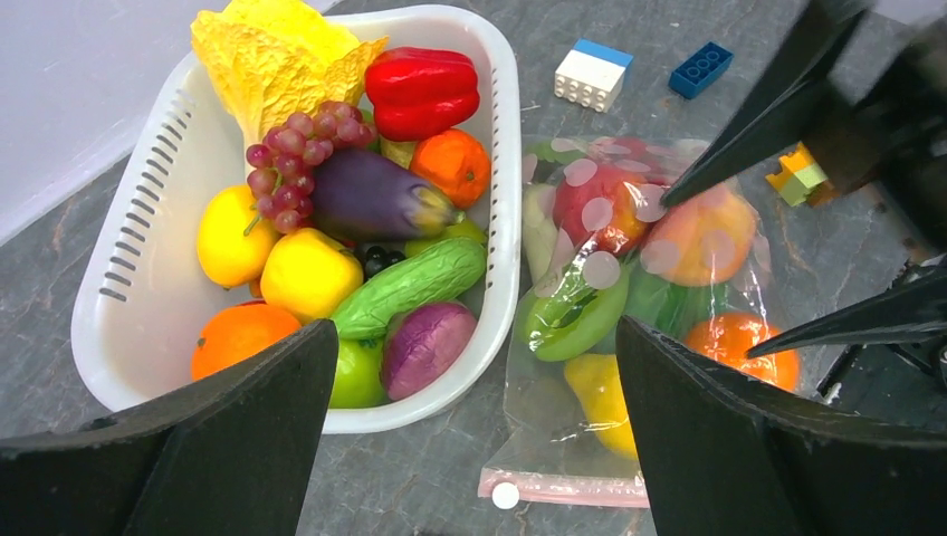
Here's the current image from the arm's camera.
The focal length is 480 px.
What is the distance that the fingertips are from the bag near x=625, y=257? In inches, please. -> 8.3 inches
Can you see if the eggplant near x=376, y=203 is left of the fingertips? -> yes
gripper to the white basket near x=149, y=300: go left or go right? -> left
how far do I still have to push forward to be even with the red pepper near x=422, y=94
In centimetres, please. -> 26.8 centimetres
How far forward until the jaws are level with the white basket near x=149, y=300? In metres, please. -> 0.124 metres
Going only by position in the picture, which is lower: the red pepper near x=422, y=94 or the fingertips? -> the fingertips
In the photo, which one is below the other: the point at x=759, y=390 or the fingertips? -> the point at x=759, y=390
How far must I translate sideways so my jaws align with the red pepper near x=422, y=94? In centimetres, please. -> left: 4.2 centimetres
